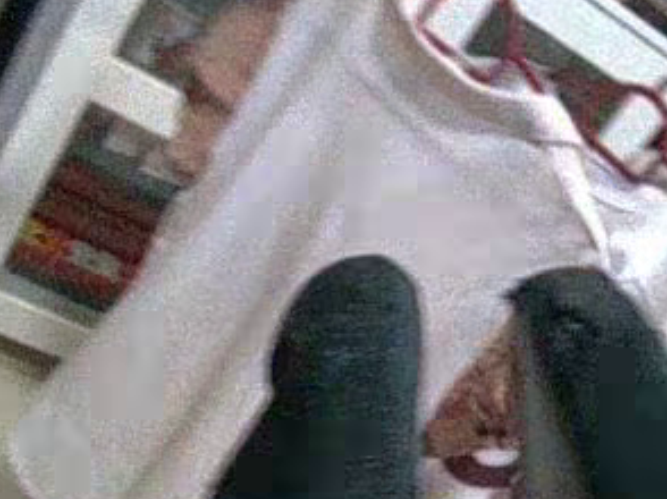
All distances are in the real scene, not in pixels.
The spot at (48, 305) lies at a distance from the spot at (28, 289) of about 0.03m.
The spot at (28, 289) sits 1.17m from the camera.
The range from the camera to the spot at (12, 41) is 0.59m.
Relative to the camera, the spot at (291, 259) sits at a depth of 0.67m.
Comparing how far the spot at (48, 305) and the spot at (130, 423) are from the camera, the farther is the spot at (48, 305).
